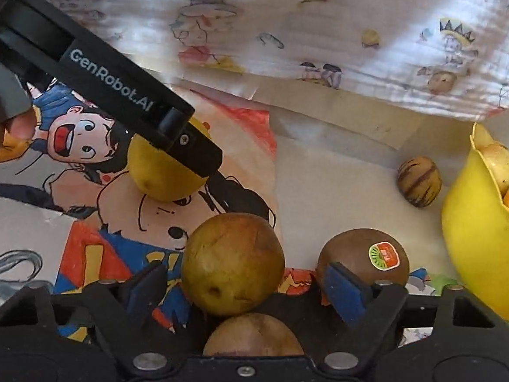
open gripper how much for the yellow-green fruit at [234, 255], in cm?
Probably around 5.0 cm.
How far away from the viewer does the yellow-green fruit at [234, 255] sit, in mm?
146 mm.
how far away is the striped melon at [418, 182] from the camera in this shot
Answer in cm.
Estimated at 29.9 cm.
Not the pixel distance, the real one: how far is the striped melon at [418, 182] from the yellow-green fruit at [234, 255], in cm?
Roughly 23.9 cm in a straight line.
